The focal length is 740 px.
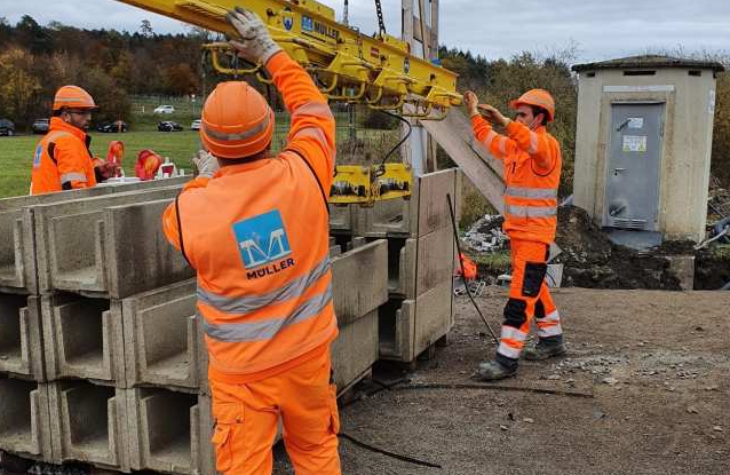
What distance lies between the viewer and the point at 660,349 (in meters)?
6.62

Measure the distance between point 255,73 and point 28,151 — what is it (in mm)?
34850

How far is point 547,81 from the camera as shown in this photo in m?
17.4

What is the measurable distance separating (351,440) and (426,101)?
254 cm

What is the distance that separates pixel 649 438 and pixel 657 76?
7206 millimetres

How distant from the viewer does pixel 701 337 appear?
698 centimetres

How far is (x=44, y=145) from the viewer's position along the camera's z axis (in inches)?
230

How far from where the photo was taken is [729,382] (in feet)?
18.7

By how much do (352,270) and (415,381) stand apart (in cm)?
141

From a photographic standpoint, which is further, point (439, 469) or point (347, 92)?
point (347, 92)

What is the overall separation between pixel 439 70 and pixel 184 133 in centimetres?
4545

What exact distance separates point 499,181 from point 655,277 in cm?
255

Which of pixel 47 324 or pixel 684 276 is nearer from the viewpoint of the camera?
pixel 47 324

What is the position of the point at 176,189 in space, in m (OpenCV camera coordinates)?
(-1.19, -0.30, 4.69)

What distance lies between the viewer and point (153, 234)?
3.98m

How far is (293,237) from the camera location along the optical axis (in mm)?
2871

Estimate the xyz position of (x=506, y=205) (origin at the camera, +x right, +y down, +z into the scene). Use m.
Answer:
(1.16, -0.26, 6.05)

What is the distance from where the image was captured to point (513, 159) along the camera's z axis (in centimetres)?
607

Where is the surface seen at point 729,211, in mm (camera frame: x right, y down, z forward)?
(8449, -610, 17052)

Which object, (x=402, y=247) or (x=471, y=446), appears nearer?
(x=471, y=446)

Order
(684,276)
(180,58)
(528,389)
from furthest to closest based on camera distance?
(180,58)
(684,276)
(528,389)

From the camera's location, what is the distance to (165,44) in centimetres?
6508

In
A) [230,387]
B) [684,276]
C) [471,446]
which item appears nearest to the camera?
[230,387]
